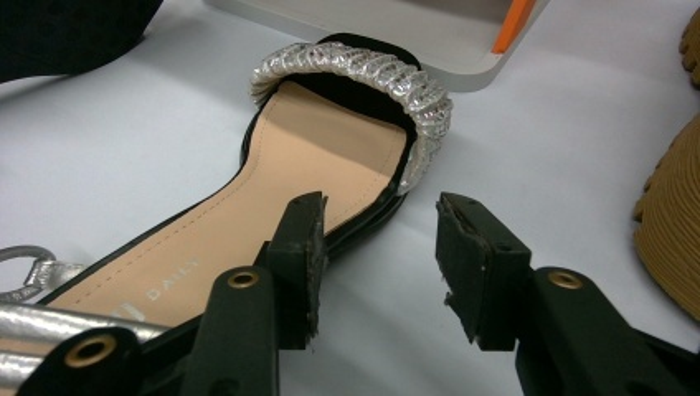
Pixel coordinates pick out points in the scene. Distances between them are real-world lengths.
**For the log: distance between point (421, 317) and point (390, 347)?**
0.016 m

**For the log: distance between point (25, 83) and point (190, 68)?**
0.103 m

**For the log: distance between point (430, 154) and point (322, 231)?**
0.067 m

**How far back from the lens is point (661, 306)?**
0.128 m

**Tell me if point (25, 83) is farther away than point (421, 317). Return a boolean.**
True

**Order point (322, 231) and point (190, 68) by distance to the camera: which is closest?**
Point (322, 231)

